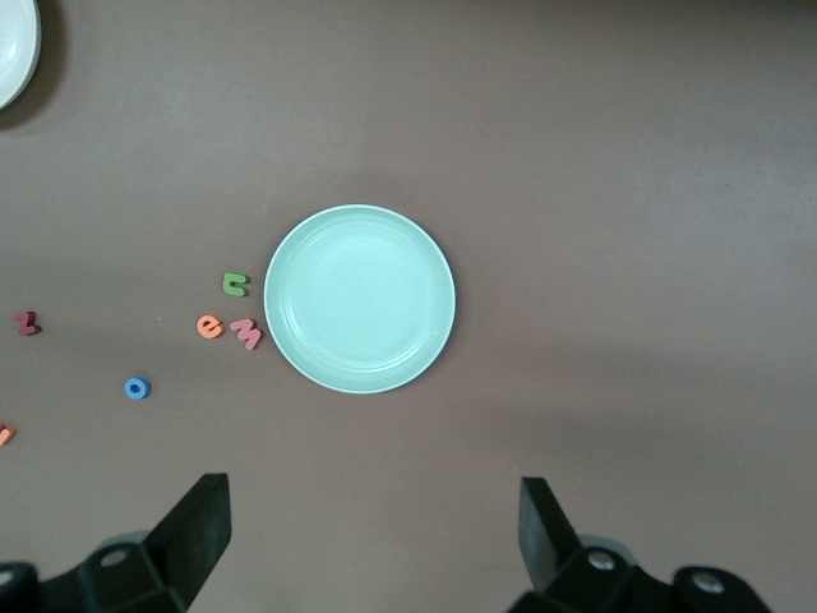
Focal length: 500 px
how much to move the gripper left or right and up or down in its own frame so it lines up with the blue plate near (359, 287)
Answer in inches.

left 1.6, then up 1.5

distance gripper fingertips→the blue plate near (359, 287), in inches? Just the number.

14.8

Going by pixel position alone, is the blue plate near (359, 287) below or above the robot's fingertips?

above

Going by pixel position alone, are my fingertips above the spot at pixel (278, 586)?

yes

